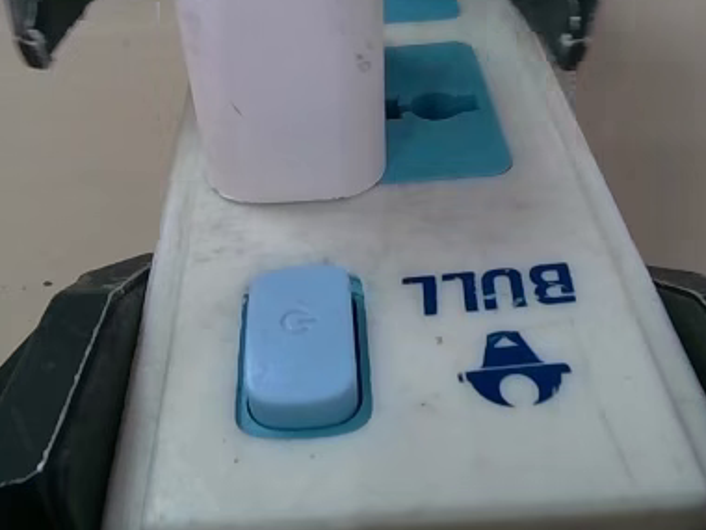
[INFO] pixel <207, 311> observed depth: 7.9 cm
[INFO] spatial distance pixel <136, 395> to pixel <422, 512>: 2.9 cm
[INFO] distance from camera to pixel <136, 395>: 7.2 cm
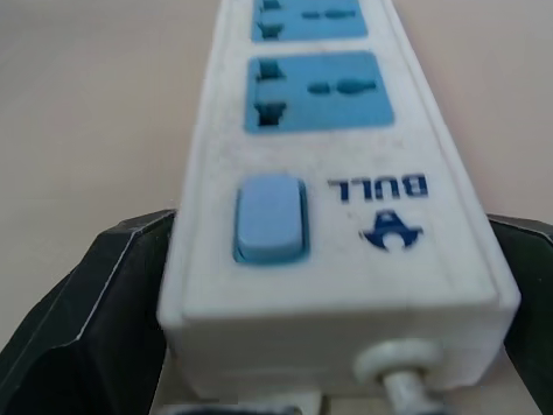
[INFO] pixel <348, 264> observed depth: 7.3 cm
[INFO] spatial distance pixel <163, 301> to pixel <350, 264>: 2.9 cm
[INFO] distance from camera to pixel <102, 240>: 7.6 cm
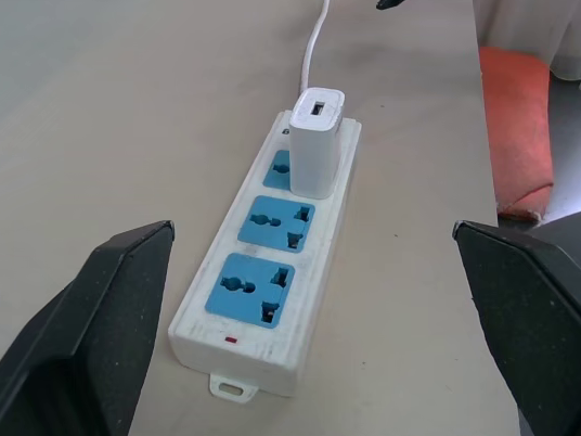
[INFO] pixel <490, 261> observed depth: 8.8 cm
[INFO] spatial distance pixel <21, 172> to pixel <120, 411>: 29.1 cm
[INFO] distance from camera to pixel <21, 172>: 30.0 cm
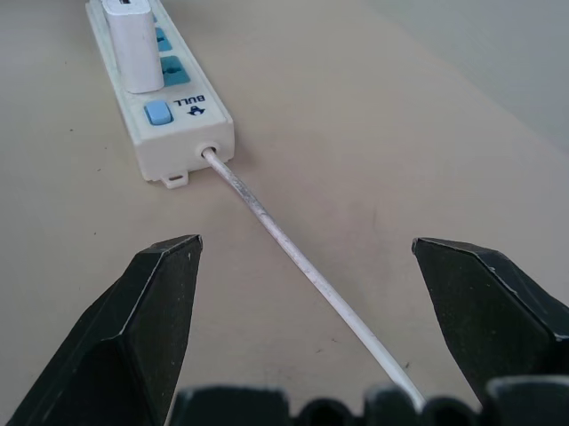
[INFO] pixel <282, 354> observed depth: 17.5 cm
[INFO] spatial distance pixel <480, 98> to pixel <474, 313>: 35.6 cm
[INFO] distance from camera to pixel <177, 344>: 8.2 cm
